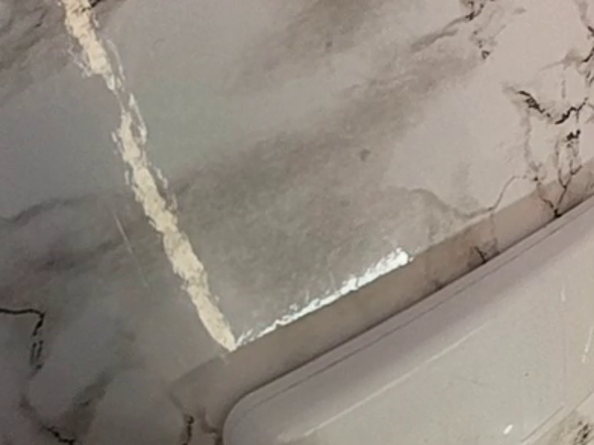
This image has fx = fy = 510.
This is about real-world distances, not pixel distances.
| range the spot at pixel (114, 354) to the spot at pixel (70, 276) | 1.7cm |
| the spot at pixel (221, 220) depth from viewpoint | 9.0cm |
| the spot at pixel (70, 276) camera distance | 8.0cm |
| the spot at pixel (438, 312) camera range | 10.1cm |
| lens-to-spot at pixel (331, 43) distance | 9.3cm |
